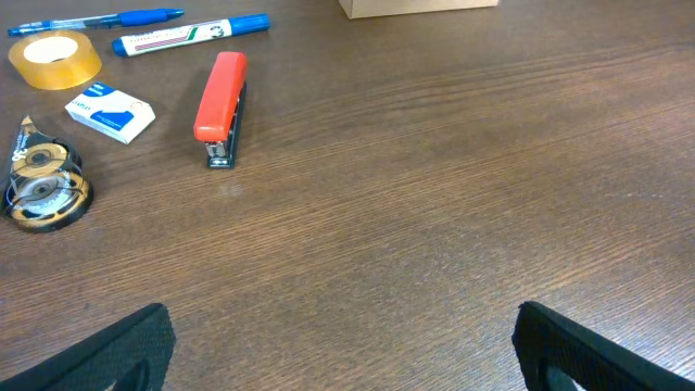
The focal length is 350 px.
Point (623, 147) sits 30.4 cm from the camera.
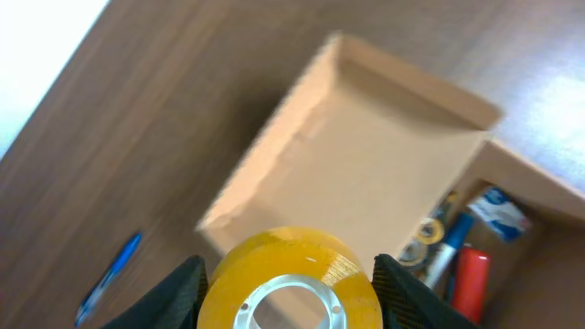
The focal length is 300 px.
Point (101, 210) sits 37.3 cm from the camera.
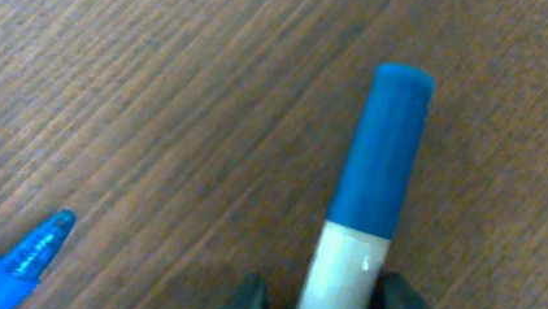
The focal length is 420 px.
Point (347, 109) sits 10.5 cm from the camera.
